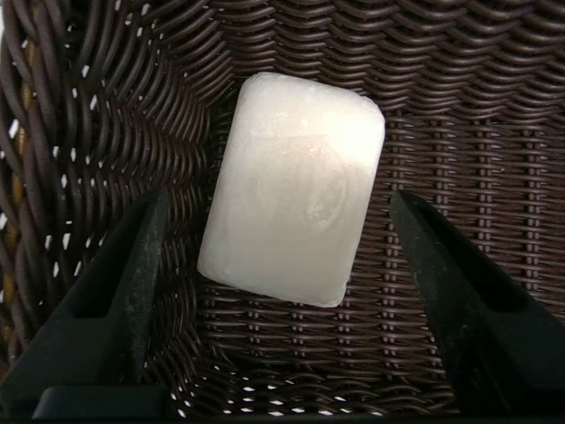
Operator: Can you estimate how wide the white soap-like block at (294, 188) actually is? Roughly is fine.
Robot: Approximately 6 centimeters.
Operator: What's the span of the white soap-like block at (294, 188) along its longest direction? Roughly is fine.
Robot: Approximately 9 centimeters.
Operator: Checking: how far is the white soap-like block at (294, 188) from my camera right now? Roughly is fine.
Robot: Approximately 15 centimeters.
